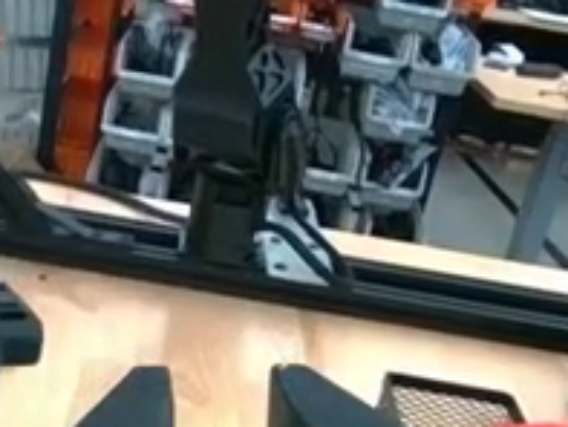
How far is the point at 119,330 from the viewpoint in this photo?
58.1 centimetres

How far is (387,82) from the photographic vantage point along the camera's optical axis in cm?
220.3

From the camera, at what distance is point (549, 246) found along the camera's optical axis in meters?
3.29

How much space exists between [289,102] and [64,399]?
0.26 metres

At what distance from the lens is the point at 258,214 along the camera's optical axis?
0.67 metres

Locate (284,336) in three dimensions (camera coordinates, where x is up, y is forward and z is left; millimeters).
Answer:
(-81, 626, 2)

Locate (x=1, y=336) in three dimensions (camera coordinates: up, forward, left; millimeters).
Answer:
(-50, 366, 115)

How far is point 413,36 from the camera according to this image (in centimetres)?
217.0

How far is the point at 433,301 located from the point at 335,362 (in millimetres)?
120

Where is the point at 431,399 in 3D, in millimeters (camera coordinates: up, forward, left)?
(-73, 376, -55)

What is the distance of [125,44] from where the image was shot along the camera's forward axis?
2.33 m

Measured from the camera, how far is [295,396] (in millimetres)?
95

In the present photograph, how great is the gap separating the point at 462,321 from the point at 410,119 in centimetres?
160.1

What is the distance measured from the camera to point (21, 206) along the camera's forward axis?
0.65m

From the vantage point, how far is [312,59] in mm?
2221

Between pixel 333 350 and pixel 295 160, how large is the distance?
0.14 meters
